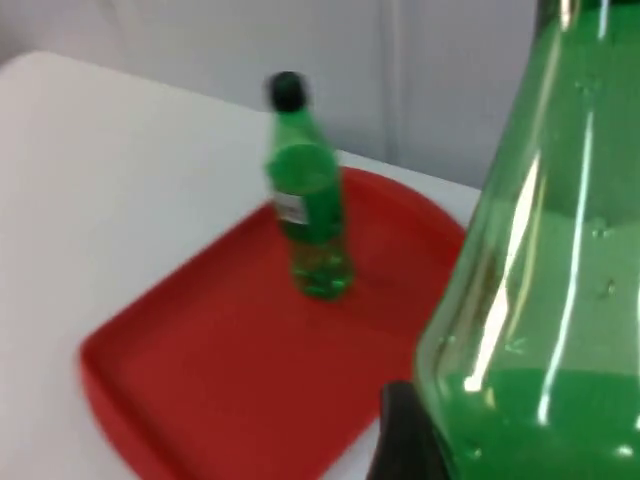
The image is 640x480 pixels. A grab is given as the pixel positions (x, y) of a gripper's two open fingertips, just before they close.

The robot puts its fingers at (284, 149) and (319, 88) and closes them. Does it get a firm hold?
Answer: Yes

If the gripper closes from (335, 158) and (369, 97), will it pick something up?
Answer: No

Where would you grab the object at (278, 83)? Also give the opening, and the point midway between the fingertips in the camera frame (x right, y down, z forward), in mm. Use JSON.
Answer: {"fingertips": [[253, 120], [325, 127]], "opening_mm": 58, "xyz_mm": [-22, -100, 456]}

